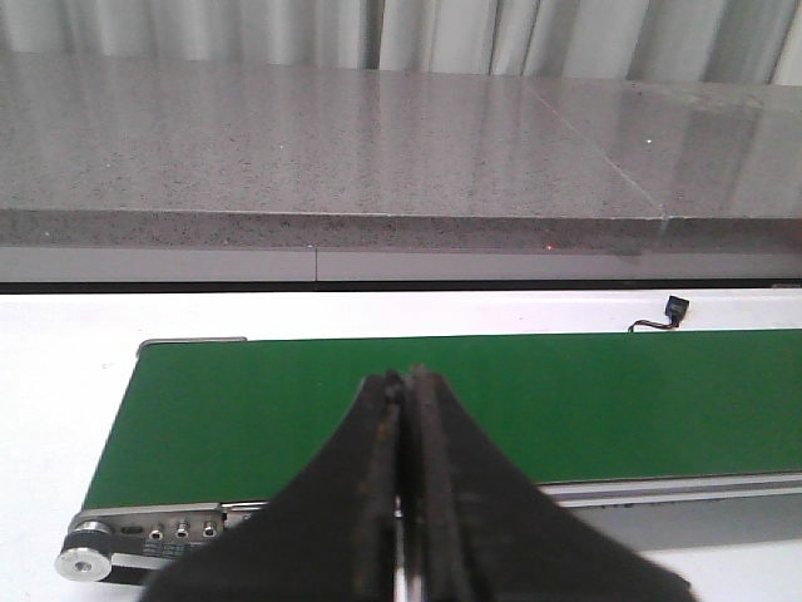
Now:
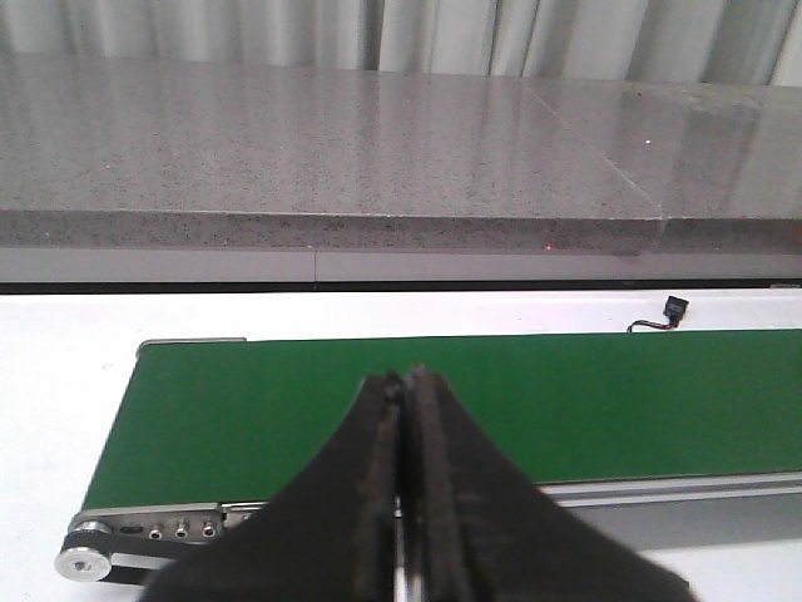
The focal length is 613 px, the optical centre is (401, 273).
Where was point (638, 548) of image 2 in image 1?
[638, 549]
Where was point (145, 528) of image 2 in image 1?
[146, 528]
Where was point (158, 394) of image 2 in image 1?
[158, 394]
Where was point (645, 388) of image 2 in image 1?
[647, 388]
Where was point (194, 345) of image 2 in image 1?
[195, 345]
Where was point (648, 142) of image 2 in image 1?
[649, 141]
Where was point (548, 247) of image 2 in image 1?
[549, 247]
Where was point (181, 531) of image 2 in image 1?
[181, 531]
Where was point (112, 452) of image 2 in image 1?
[112, 452]
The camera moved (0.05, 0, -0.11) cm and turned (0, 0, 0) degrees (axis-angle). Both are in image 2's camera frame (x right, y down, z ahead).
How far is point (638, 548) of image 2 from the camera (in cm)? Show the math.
Match in image 1: (638, 549)
Lens distortion: small
Without the rotation = (638, 549) rotated by (0, 0, 0) degrees = (638, 549)
Disparity in y = 549 - 548 = 1 px, too small to triangulate
Estimated depth ≈ 42.1 cm
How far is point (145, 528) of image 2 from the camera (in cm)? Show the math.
Match in image 1: (146, 528)
Lens distortion: small
Without the rotation = (146, 528) rotated by (0, 0, 0) degrees = (146, 528)
Disparity in x = 146 - 145 = 1 px, too small to triangulate
Estimated depth ≈ 34.4 cm
